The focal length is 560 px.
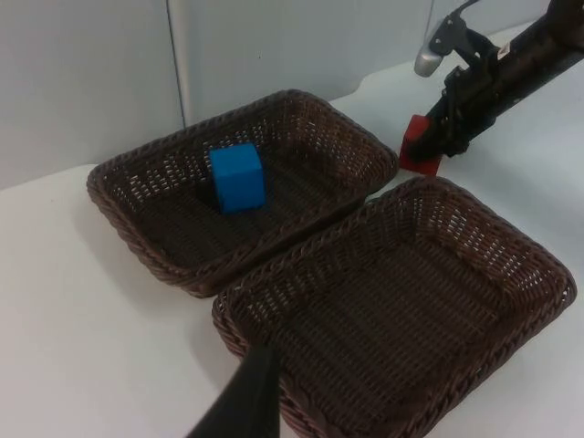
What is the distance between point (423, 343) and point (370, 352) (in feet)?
0.168

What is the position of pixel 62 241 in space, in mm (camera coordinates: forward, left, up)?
(595, 246, -12)

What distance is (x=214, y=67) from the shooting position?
0.686 meters

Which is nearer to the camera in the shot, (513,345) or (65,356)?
(513,345)

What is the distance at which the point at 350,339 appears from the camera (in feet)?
1.676

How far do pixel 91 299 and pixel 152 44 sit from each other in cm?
28.8

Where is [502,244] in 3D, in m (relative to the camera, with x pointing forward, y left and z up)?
(0.548, -0.201, -0.014)

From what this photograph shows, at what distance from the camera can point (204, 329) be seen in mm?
528

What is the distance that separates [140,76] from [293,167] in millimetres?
203

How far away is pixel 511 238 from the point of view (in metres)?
0.540

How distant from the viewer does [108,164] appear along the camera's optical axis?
0.575 m

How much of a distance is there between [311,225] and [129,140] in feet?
0.949

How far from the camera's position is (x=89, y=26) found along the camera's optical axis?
0.577 metres

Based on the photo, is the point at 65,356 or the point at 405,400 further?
the point at 65,356

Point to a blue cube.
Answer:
[236, 178]

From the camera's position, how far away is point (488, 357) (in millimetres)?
451

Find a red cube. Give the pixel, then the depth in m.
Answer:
(420, 165), 0.674 m

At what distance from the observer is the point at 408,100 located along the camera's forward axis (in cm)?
80.1

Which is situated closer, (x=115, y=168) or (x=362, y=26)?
(x=115, y=168)
